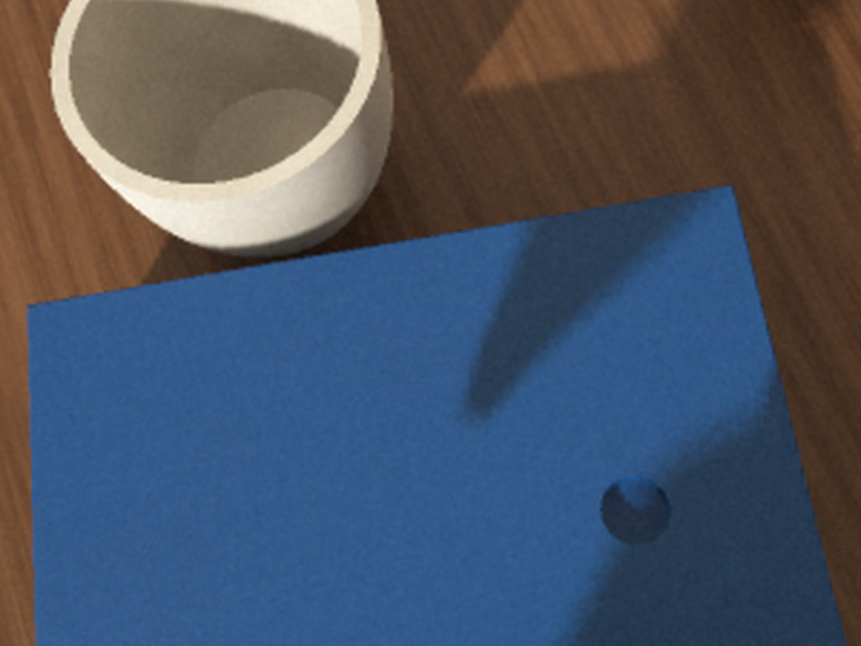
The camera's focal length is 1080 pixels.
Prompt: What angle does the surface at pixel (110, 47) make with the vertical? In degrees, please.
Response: 3

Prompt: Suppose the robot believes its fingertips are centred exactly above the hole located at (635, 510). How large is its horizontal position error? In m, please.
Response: 0.059

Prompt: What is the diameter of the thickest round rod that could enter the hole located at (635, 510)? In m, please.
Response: 0.012

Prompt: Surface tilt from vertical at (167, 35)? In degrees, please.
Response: 8

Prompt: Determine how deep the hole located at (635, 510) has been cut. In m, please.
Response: 0.004

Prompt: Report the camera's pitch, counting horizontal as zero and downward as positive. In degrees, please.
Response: 70

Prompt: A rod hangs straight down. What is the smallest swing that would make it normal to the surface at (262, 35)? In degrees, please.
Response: 74

